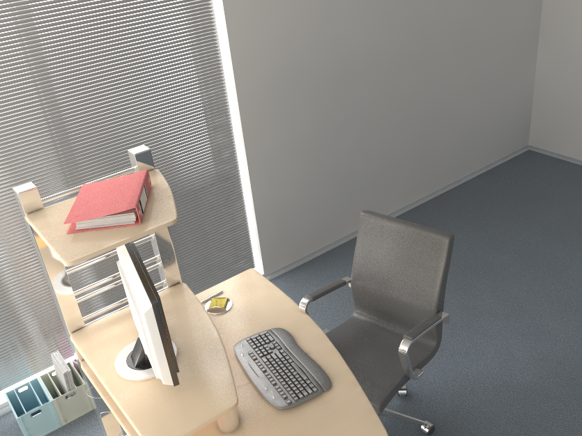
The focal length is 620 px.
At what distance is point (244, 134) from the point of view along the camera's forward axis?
3898 mm

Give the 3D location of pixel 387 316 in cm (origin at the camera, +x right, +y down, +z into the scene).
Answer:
(48, 49, 305)

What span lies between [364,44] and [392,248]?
187 cm

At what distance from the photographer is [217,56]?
3679 mm

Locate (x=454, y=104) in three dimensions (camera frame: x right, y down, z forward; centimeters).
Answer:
(134, -93, 502)

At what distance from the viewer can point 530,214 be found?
4825 millimetres

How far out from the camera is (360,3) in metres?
4.09

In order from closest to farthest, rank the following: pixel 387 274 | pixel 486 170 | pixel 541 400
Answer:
pixel 387 274
pixel 541 400
pixel 486 170

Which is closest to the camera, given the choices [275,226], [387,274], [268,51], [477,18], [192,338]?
[192,338]

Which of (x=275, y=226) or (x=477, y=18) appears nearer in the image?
(x=275, y=226)

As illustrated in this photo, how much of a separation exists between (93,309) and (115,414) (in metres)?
1.43

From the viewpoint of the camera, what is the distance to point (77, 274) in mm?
3619

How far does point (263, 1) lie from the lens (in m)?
3.65

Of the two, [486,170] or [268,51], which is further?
[486,170]

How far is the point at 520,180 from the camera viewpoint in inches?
211

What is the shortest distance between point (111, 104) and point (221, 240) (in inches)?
46.9

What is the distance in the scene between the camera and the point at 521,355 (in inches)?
137

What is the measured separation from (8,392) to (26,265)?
70 cm

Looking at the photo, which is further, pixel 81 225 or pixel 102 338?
pixel 102 338

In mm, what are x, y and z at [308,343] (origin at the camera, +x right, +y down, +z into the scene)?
(76, 548, 2678)

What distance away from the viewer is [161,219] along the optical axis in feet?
7.31

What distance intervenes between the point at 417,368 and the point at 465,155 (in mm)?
3007

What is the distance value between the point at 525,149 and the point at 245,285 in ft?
12.5
